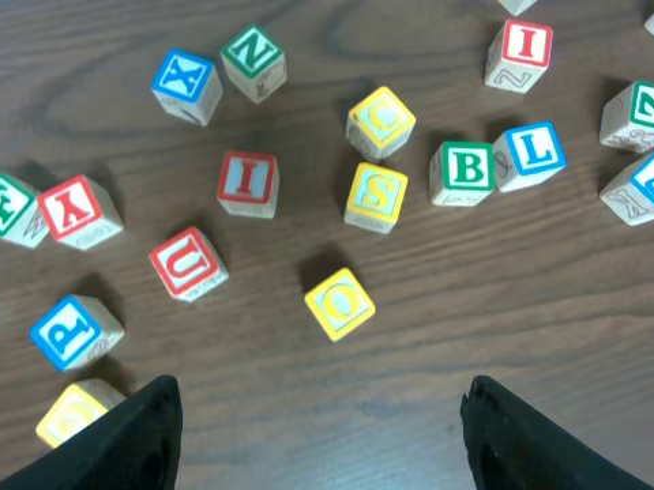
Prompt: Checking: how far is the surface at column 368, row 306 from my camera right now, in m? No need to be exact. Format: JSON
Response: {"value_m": 0.24}

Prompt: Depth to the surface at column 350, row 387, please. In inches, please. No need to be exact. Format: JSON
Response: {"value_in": 10}

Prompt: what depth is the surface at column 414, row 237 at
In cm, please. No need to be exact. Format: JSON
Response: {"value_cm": 28}

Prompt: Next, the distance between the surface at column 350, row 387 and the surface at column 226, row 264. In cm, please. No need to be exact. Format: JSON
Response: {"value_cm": 11}

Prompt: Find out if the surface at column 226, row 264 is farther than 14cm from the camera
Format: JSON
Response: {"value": true}

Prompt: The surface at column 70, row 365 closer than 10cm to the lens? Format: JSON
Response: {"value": false}

